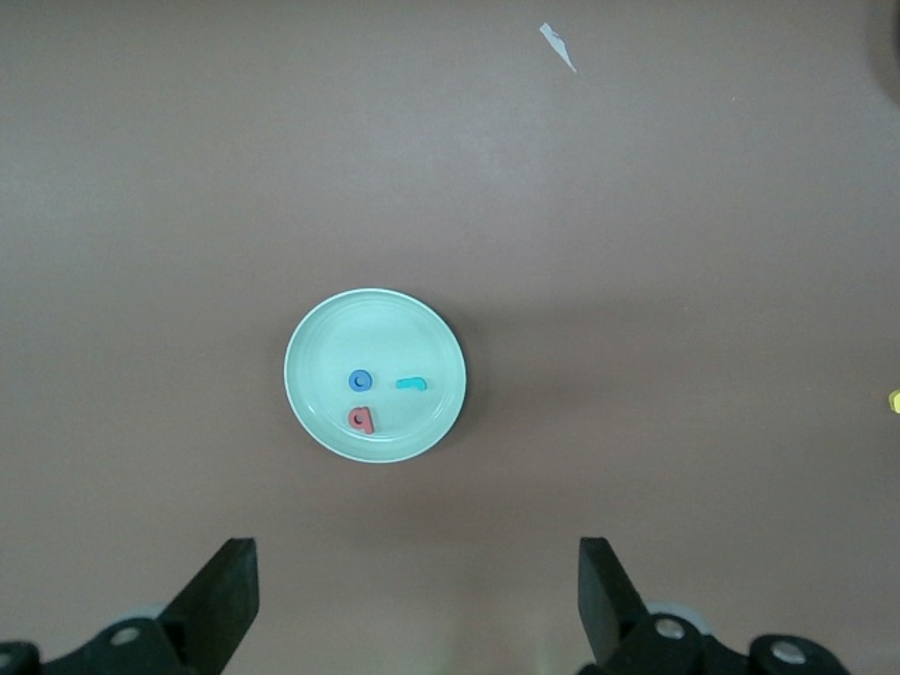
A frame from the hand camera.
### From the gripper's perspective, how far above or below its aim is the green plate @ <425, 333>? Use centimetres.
up by 3.4

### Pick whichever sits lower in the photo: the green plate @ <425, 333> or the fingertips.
the fingertips

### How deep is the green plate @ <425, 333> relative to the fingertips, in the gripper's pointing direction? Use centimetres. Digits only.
43.8

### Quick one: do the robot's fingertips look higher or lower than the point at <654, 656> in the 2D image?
higher

